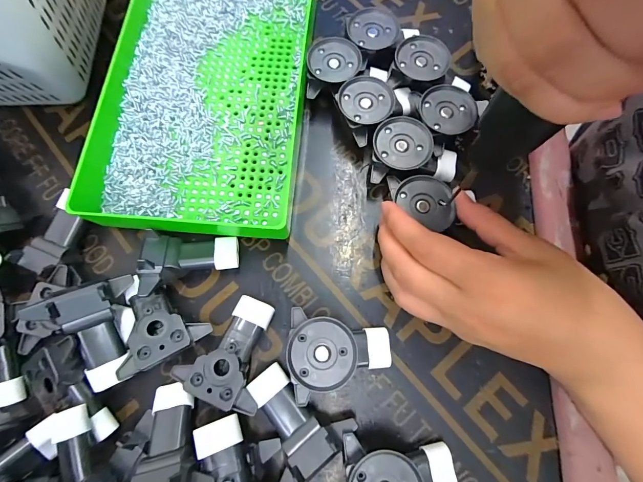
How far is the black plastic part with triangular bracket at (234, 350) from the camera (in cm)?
21.1
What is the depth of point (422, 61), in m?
0.254
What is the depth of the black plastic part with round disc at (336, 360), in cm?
20.7
